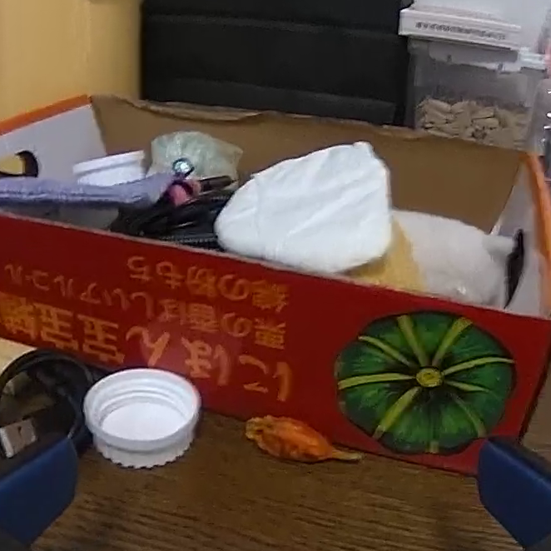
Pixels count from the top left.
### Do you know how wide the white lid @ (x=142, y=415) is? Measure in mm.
40 mm

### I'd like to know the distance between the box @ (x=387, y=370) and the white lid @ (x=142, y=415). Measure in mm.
86 mm

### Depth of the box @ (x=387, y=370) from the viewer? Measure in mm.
200 mm

